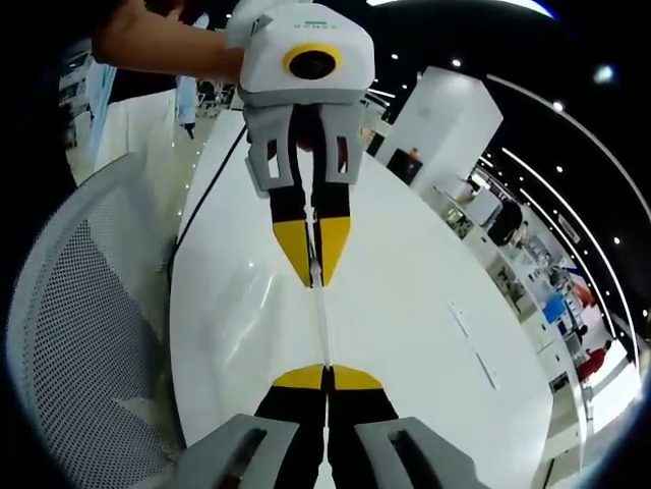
distance from camera to the spot at (490, 313): 59 cm
the spot at (175, 278) depth: 25 cm
depth of the spot at (358, 252): 48 cm
the spot at (428, 237) camera range: 76 cm
3D dist the spot at (490, 313) to the spot at (428, 237): 38 cm
camera range to the spot at (451, 128): 199 cm
estimated depth of the spot at (311, 327): 29 cm
the spot at (442, 196) depth: 262 cm
